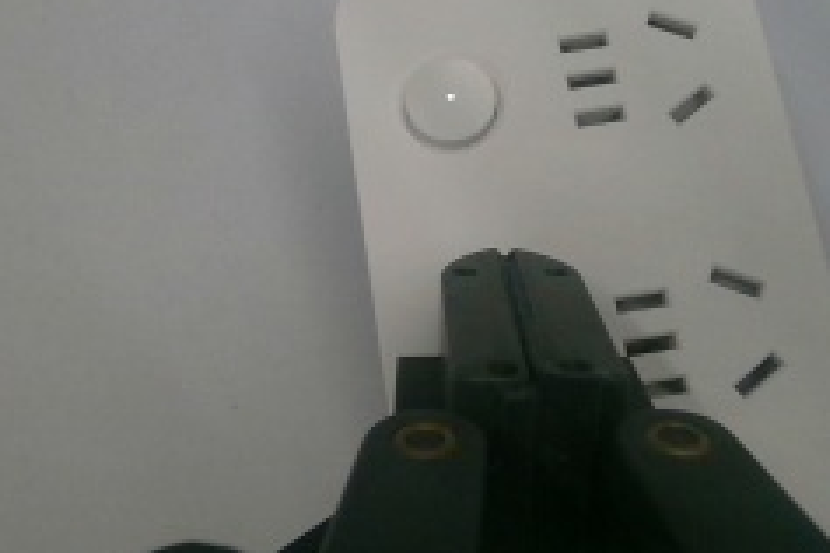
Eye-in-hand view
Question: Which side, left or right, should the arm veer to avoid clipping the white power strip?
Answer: Left

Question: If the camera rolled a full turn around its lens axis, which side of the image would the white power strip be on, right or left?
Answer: Right

